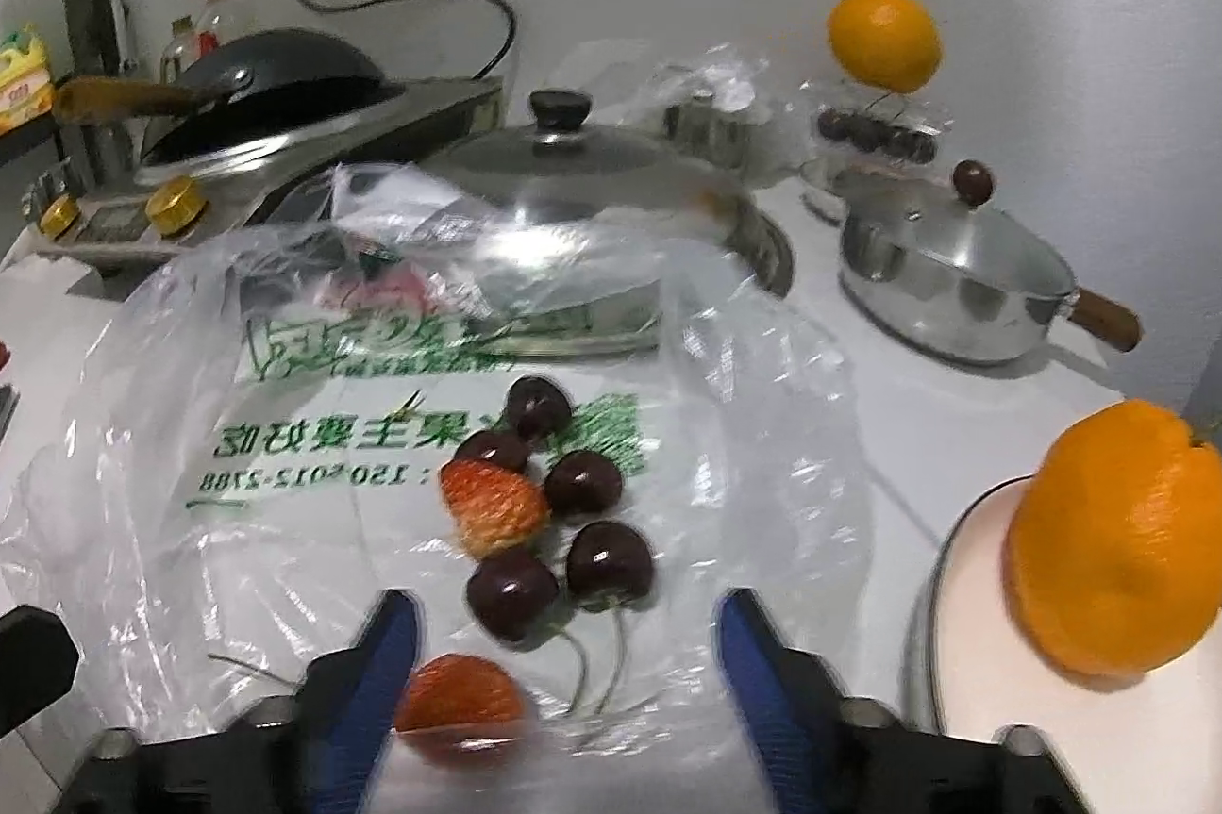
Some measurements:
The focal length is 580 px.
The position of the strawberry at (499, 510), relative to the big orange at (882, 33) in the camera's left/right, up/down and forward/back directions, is 9.9 inches left, 12.7 inches down and 4.7 inches back.
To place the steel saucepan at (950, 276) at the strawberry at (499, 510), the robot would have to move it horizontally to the left in the image.
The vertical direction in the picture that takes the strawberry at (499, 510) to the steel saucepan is up.
